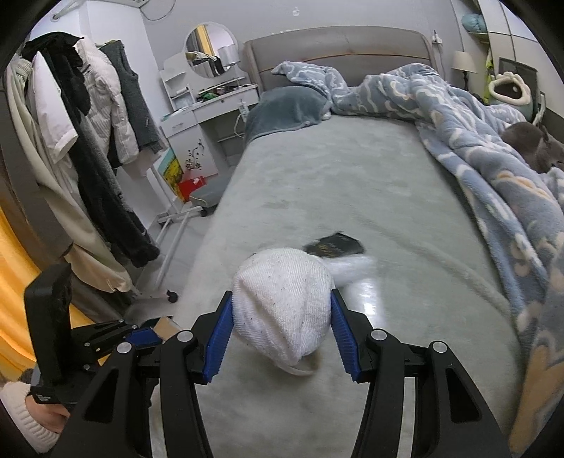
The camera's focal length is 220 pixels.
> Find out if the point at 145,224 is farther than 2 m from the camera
no
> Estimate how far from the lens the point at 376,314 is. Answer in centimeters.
The camera is 17.3 cm from the point at 376,314.
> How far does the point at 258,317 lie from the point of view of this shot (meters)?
0.099 m or so.
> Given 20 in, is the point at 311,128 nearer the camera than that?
no
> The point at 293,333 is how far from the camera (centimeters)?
Somewhere near 9.1 cm.
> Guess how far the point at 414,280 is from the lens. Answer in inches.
8.4 in.
